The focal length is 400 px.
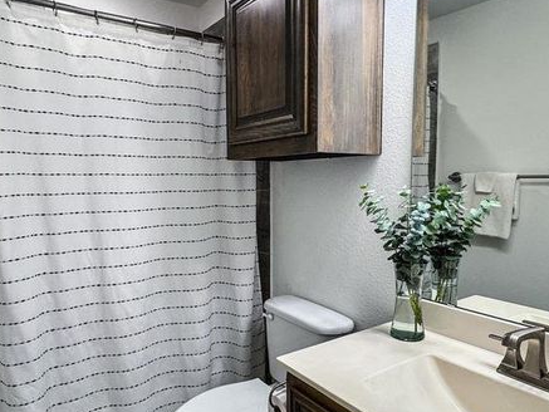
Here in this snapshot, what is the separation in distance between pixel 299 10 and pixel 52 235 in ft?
3.97

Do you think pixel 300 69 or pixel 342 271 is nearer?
pixel 300 69

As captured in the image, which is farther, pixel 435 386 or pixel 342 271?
pixel 342 271

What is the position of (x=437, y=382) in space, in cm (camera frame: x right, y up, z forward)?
(43, -47, 106)

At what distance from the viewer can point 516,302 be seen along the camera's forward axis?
3.73 ft

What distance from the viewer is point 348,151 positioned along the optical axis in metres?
1.33

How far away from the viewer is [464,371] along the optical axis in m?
1.04

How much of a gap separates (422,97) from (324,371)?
889mm

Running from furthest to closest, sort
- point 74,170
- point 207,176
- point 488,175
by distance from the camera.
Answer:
point 207,176, point 74,170, point 488,175

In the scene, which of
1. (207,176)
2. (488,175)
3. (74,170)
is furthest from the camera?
(207,176)

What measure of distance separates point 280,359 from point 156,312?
93 centimetres

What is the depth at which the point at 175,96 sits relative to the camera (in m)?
1.80

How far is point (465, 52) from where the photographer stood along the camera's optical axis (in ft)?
4.06

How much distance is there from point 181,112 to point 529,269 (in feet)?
4.73

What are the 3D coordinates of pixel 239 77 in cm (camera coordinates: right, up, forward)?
(-14, 49, 157)

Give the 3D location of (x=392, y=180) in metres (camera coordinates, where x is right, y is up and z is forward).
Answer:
(0.40, 0.08, 1.40)

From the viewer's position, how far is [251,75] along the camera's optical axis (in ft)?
4.91

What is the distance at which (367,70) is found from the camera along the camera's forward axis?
4.44 feet

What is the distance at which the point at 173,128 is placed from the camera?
1.80m

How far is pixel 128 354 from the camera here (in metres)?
1.71

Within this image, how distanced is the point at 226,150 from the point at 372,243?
804 millimetres

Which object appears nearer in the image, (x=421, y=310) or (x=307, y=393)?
(x=307, y=393)

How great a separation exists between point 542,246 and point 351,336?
58cm
